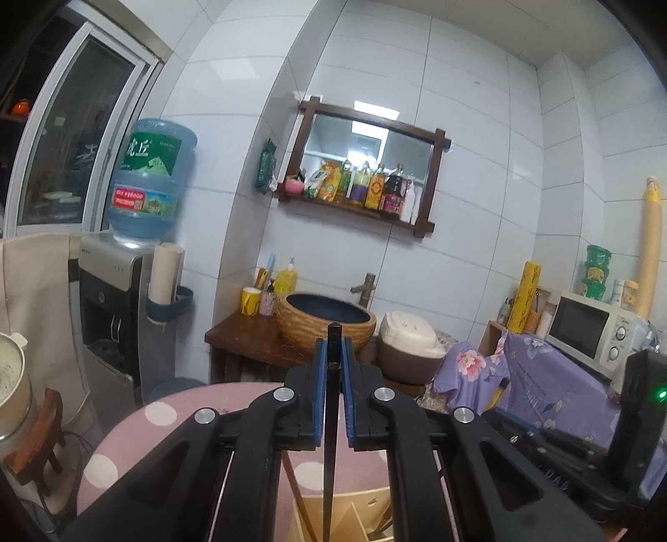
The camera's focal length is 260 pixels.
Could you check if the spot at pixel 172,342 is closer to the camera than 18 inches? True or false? false
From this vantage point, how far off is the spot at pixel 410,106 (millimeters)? approx. 1081 millimeters
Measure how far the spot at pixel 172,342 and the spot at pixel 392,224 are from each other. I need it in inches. approx. 43.5 inches
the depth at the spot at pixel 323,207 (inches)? approx. 46.4 inches
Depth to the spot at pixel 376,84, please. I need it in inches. approx. 42.0 inches
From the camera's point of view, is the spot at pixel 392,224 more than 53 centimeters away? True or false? true
